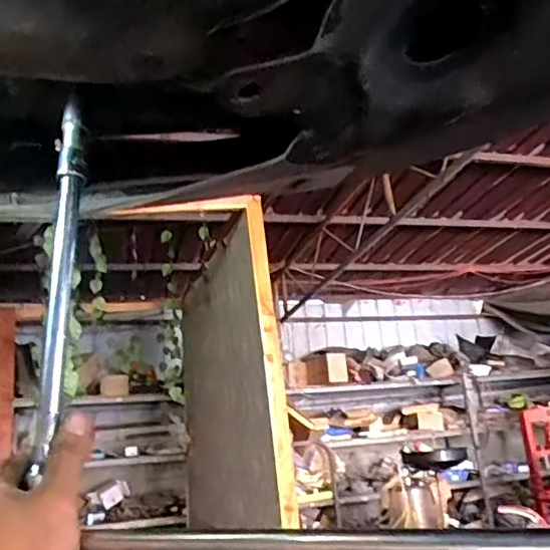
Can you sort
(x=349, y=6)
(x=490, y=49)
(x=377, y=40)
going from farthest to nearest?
(x=490, y=49) → (x=377, y=40) → (x=349, y=6)

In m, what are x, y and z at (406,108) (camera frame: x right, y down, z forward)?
(0.079, -0.099, 0.344)

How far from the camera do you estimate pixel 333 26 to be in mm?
276

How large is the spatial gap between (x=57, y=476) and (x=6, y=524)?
3.7 cm

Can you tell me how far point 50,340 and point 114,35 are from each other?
19.7 cm

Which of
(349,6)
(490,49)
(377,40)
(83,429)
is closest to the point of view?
(349,6)

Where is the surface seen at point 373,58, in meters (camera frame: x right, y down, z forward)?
(0.052, -0.114, 0.306)

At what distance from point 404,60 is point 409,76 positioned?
0.013m

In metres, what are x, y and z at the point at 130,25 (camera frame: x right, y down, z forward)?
(-0.076, -0.132, 0.306)

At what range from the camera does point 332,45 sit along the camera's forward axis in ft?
0.934

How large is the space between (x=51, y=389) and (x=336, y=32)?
0.274 metres

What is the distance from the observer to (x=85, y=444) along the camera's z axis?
1.178 ft

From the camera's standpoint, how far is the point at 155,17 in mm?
306

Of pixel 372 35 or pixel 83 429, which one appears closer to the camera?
pixel 372 35

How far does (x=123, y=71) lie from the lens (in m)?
0.331

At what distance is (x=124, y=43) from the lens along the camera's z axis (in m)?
0.315

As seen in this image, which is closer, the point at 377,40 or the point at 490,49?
the point at 377,40

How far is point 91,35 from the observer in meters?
0.315

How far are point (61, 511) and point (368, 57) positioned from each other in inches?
11.62

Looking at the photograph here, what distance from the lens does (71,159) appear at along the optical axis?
438 millimetres

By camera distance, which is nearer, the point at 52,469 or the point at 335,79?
the point at 335,79

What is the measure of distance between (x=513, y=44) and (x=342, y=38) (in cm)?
11.3

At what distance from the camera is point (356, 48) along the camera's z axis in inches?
11.47
